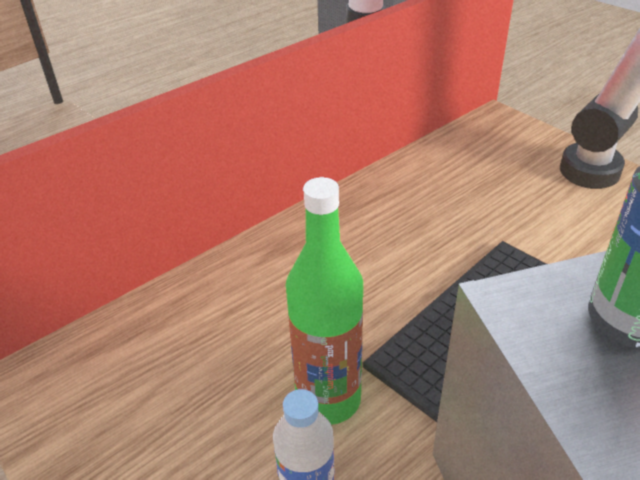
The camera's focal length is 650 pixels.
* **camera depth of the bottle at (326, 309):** 0.60 meters.
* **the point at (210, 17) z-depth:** 3.51 meters.
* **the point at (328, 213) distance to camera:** 0.56 meters.
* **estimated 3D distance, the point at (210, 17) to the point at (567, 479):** 3.47 meters.
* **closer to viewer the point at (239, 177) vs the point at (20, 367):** The point at (20, 367).
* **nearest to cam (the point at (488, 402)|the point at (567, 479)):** The point at (567, 479).
